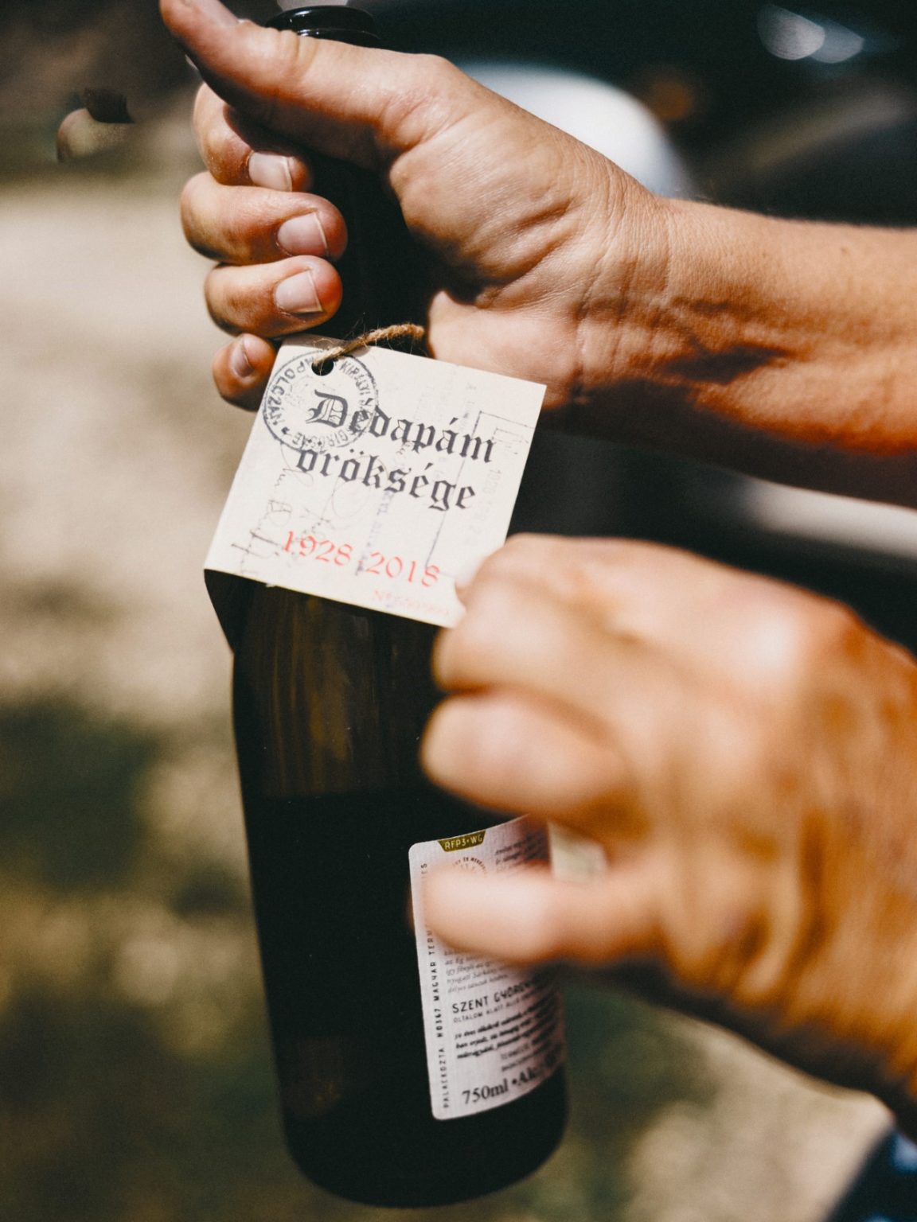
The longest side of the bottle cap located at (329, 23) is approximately 2.9 cm.
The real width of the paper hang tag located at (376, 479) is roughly 7.8 cm.
